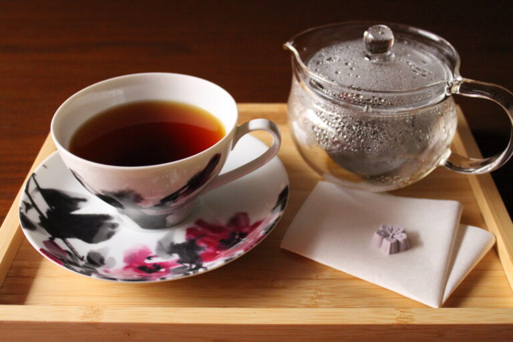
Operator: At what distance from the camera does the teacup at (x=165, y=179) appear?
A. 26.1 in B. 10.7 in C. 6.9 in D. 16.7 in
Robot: D
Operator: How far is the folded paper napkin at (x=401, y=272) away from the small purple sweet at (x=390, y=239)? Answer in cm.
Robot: 1.9 cm
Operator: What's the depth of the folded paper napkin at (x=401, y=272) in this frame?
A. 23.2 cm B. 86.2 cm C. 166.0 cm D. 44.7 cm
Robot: D
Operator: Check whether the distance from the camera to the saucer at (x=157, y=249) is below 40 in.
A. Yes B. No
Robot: A
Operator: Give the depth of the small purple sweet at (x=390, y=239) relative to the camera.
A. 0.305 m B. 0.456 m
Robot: B
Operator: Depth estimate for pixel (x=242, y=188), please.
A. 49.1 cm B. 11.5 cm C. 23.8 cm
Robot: A
